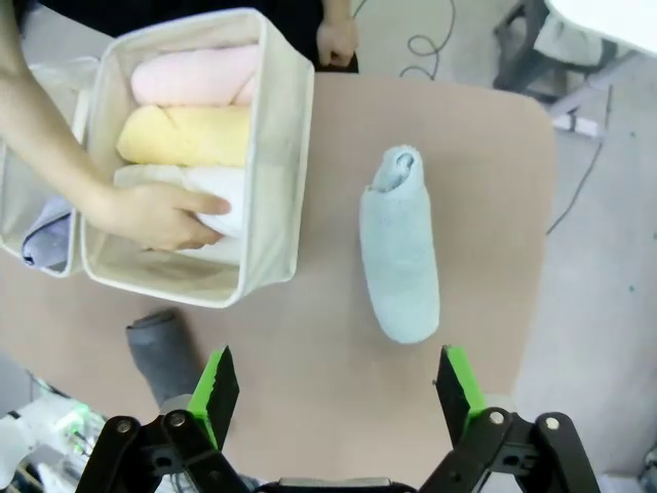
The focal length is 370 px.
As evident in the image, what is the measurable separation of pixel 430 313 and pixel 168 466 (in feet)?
1.12

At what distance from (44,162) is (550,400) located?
1.68 metres

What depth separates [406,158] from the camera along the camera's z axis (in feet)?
0.72

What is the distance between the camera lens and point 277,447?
1.642 feet

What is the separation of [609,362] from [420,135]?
143.2 cm

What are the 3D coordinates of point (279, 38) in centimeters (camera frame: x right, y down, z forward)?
(-4.7, -20.6, 31.2)

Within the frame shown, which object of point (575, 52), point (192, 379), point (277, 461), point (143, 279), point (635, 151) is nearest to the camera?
point (143, 279)

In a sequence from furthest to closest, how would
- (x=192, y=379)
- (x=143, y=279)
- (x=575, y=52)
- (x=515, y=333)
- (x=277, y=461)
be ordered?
1. (x=575, y=52)
2. (x=277, y=461)
3. (x=192, y=379)
4. (x=515, y=333)
5. (x=143, y=279)

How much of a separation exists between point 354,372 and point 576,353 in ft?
4.08

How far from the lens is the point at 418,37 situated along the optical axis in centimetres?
120.0

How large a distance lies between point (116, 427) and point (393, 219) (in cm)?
20.8

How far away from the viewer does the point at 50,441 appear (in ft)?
2.30

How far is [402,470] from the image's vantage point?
1.519 ft

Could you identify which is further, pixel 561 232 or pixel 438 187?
pixel 561 232

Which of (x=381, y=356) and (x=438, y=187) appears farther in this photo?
(x=381, y=356)

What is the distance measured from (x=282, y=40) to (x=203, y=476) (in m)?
0.36

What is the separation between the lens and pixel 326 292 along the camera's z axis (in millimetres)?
453

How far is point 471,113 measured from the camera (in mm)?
391

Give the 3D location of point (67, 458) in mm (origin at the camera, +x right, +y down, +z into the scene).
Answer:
(-847, 657, 861)

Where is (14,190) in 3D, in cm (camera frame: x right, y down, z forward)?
(-49.1, -10.1, 42.8)

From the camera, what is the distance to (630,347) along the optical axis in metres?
1.16

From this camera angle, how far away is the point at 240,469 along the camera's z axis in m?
0.53

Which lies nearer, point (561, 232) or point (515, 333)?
point (515, 333)
